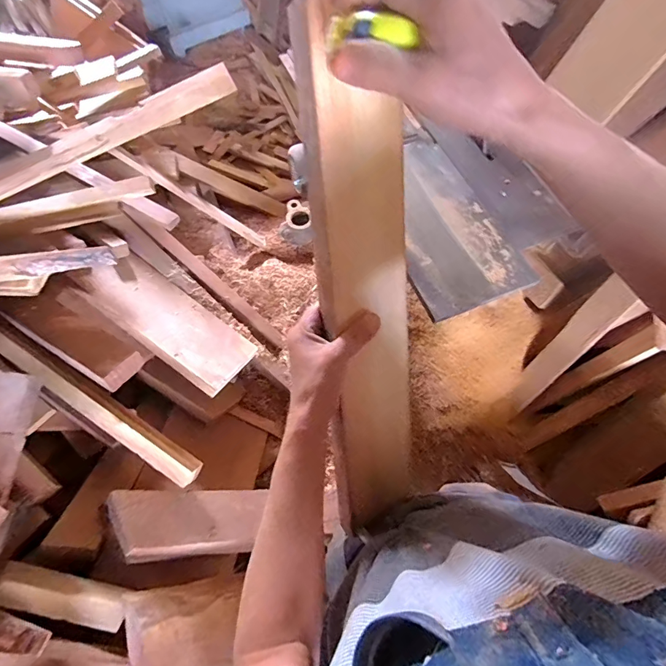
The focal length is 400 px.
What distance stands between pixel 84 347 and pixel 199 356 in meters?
0.28

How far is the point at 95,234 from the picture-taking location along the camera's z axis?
1.18m

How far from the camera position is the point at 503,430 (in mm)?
1314

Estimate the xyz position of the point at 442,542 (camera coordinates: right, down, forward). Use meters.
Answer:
(0.098, 0.188, 0.378)

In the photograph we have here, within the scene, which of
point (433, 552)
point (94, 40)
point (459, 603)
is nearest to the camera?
point (459, 603)

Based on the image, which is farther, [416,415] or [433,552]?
[416,415]

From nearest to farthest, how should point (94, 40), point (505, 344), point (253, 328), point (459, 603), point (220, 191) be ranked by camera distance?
1. point (459, 603)
2. point (505, 344)
3. point (253, 328)
4. point (220, 191)
5. point (94, 40)

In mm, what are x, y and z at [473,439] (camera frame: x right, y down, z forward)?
(448, 336, 1317)

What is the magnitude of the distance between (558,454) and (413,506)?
102.6cm

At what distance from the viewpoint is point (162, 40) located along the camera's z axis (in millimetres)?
2168

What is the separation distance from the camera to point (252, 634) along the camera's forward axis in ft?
1.21

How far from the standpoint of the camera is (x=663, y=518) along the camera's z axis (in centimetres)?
86.8

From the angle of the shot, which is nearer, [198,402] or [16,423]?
[16,423]

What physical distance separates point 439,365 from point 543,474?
482 millimetres

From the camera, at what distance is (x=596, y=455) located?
123.4 cm

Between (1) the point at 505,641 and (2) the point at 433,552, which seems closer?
(1) the point at 505,641

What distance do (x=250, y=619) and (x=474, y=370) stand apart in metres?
1.03

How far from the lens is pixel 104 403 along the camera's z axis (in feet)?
3.09

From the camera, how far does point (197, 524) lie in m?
0.94

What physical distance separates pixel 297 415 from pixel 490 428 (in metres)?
1.06

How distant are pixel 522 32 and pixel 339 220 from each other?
4.662 feet

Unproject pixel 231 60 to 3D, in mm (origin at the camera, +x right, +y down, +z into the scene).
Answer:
(-589, -1575, 2231)

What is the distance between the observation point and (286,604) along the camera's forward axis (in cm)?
37.9
